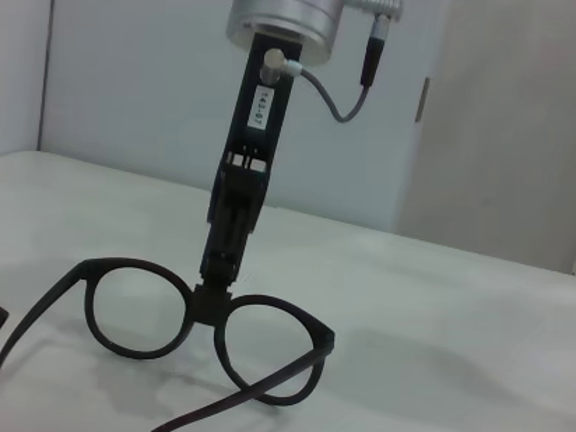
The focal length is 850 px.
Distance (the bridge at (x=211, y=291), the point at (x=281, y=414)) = 7.3 cm
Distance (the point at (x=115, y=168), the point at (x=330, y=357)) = 45.6 cm
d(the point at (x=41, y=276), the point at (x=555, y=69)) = 137.7 cm
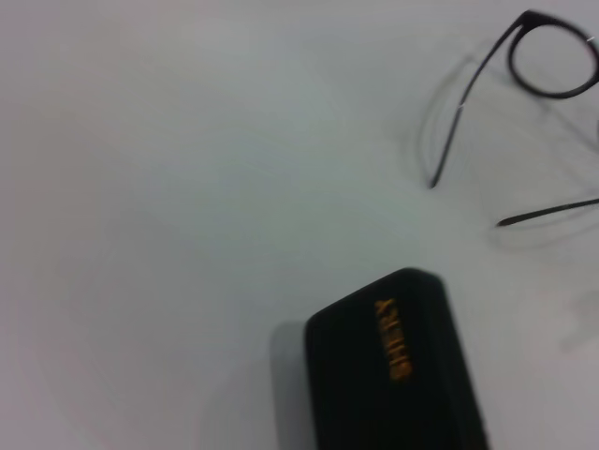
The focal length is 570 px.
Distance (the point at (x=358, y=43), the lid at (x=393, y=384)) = 27.0 cm
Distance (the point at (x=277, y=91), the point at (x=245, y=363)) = 17.5 cm
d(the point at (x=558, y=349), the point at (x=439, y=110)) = 16.8 cm
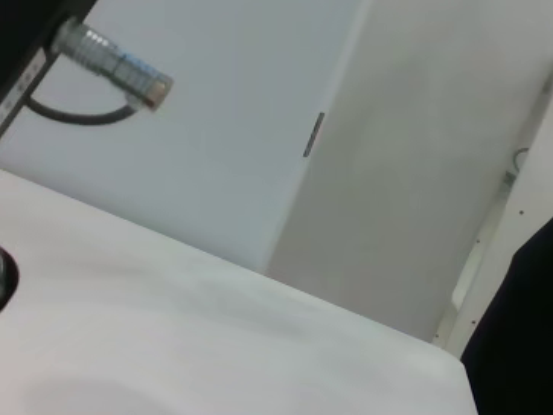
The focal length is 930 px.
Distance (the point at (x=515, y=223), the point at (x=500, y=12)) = 39.4 cm
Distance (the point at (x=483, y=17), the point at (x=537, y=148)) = 26.7 cm
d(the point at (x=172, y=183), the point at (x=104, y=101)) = 9.4 cm
